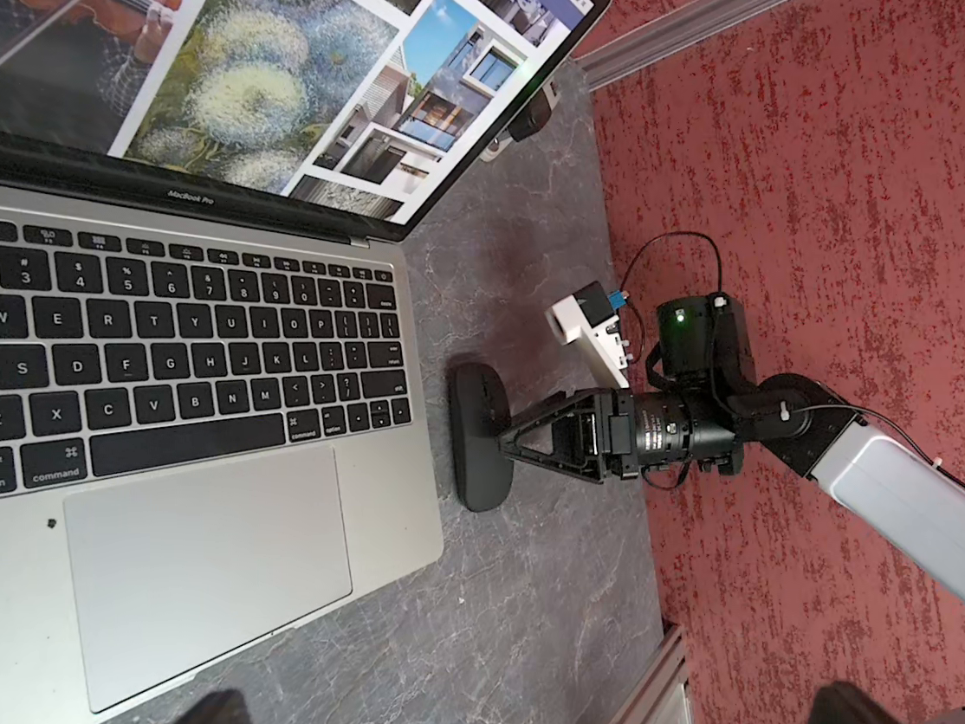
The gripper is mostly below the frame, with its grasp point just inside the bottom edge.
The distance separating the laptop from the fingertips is 27.2 cm.
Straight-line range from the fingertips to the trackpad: 24.6 cm.
